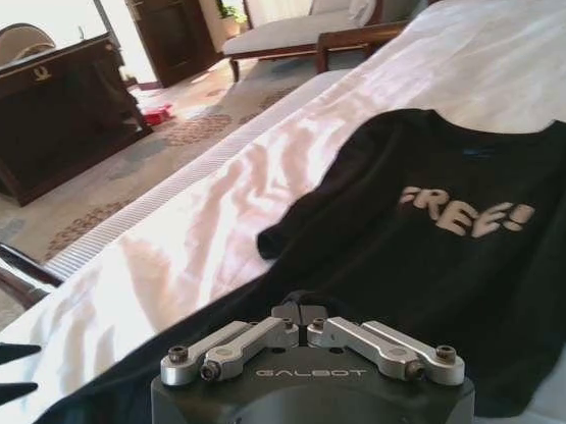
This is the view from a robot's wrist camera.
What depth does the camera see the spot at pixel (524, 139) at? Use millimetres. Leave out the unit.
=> 562
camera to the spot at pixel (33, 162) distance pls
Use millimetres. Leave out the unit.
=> 2881
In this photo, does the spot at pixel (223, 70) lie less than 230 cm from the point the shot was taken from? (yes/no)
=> No
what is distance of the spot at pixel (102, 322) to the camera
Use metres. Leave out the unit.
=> 0.496
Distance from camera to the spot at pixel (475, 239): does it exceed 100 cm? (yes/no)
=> No
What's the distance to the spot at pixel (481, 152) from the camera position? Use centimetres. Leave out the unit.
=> 57.2
